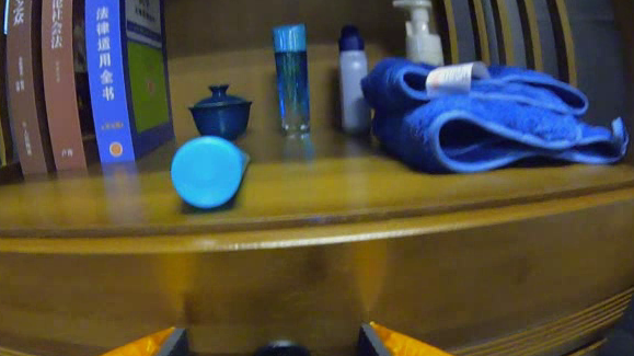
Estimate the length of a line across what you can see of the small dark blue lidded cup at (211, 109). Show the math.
Physical span ≈ 6.2 cm
Edge pixels: (191, 106), (248, 116)
Span in pixels = sqrt((248 - 191)^2 + (116 - 106)^2) = 58 px
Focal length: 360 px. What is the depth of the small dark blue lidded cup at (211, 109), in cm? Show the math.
Depth = focal length * physical span / span in pixels = 360 * 6.2 / 58 = 38.5 cm
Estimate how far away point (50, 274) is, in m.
0.129
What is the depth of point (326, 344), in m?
0.139
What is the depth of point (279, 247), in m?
0.125
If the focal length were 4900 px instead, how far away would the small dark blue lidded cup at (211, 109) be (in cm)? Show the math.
Depth = focal length * physical span / span in pixels = 4900 * 6.2 / 58 = 523.8 cm
